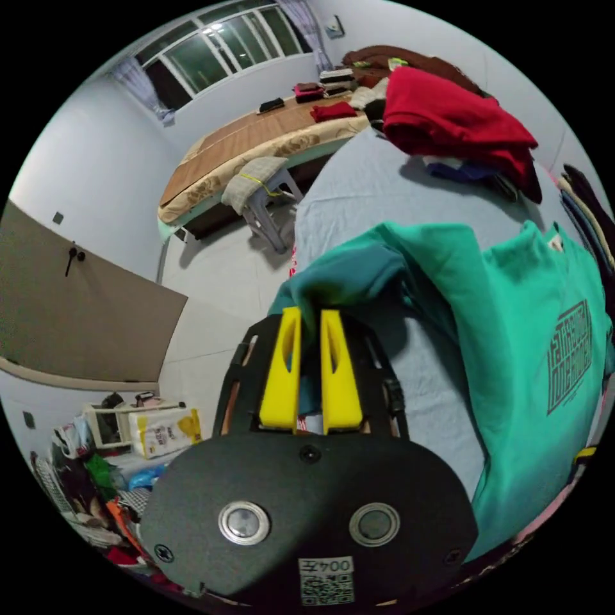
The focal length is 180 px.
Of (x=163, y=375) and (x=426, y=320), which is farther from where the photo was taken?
(x=163, y=375)

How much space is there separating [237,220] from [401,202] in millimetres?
1660

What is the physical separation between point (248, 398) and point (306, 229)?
261mm

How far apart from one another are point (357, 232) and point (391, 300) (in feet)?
0.371

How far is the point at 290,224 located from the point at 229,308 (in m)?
0.764

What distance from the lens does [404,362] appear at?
191 millimetres

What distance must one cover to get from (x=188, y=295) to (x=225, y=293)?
45.8 centimetres

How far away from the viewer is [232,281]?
1.319 m

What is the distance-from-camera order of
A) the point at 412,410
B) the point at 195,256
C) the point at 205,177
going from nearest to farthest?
the point at 412,410, the point at 205,177, the point at 195,256

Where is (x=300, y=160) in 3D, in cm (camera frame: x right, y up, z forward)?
(-7.0, 108.0, 100.2)

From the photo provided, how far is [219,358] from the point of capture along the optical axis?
118.5 centimetres

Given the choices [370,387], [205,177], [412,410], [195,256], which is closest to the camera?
[370,387]

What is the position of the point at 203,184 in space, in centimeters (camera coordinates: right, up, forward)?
(-81.4, 98.0, 101.2)

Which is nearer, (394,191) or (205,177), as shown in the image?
(394,191)

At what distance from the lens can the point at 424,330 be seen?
0.629ft

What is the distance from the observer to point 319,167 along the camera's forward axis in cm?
111.1

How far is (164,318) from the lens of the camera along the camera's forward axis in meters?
1.225

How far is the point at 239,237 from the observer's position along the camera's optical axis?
1425 millimetres

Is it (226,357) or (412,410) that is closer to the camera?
(412,410)

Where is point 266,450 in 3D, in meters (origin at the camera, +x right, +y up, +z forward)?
(-0.014, -0.043, 0.046)

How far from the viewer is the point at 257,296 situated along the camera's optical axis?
4.034 feet

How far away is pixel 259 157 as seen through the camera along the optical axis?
88.4 centimetres

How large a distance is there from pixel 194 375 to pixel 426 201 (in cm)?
163.0
